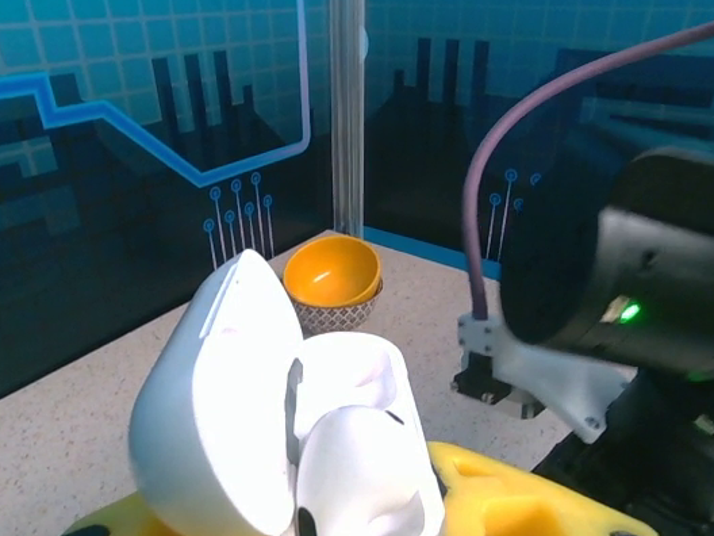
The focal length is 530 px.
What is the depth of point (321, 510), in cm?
6.0
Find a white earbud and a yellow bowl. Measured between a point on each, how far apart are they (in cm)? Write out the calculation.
White earbud: at (360, 469), depth ≈ 6.0 cm
Yellow bowl: at (333, 272), depth ≈ 63.8 cm
Gap across the image ≈ 3.7 cm
Depth gap = 63.8 - 6.0 = 57.8 cm
Total distance = √(gap across the image² + depth gap²) = √(3.7² + 57.8²) = 57.9 cm
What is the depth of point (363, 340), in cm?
10.3
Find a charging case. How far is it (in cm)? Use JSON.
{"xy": [234, 394], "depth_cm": 6.0}
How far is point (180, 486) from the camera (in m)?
0.051
